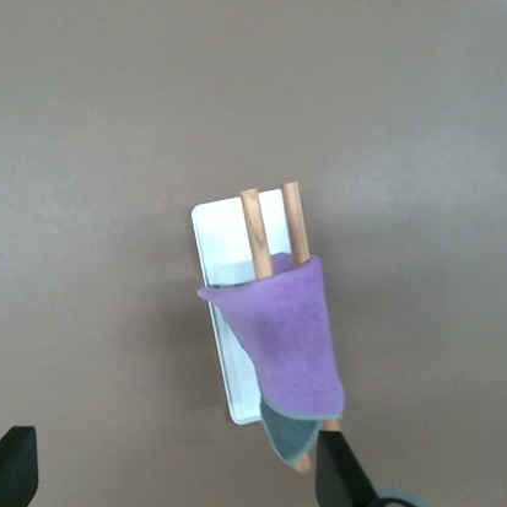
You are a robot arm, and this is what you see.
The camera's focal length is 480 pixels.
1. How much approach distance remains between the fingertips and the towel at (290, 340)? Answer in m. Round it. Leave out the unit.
0.22
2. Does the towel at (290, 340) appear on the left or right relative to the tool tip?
right
